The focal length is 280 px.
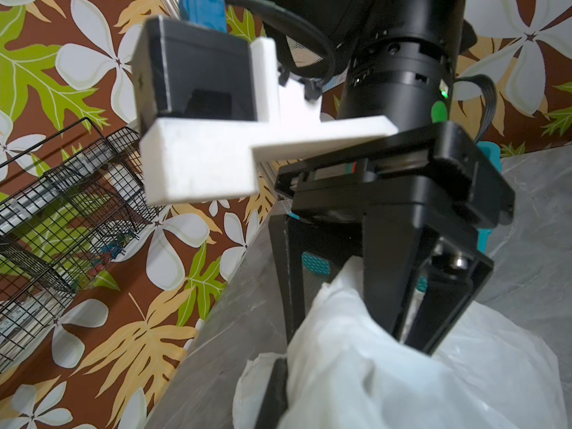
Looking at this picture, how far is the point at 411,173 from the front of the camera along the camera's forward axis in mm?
104

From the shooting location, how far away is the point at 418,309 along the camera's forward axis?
12.5cm

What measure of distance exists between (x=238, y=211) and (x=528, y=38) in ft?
2.312

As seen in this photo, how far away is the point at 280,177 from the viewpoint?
0.163 metres

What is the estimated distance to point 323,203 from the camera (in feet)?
0.415

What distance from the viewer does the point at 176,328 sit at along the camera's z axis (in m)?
0.623

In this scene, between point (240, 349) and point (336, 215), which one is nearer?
point (336, 215)

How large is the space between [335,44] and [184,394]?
585mm

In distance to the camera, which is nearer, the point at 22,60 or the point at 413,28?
the point at 413,28

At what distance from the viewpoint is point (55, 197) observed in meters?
0.449

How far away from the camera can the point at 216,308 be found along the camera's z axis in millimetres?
660

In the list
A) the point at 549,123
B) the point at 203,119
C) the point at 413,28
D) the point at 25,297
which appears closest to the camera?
the point at 203,119

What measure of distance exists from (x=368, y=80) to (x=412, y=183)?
0.064 meters

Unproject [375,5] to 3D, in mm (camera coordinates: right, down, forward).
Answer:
(42, -92, 133)

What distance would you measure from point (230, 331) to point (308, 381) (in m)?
0.543

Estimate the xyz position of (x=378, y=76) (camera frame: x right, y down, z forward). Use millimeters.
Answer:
(42, -59, 130)

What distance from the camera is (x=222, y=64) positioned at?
0.076 metres

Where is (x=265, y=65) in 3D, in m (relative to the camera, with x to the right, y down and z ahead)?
(-0.006, -0.041, 0.083)

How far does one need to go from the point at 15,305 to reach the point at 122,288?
152mm

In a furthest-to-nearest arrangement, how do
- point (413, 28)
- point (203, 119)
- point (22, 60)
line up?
point (22, 60) → point (413, 28) → point (203, 119)

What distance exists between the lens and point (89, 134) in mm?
526

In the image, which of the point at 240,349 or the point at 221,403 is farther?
the point at 240,349

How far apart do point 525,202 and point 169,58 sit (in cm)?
59.3
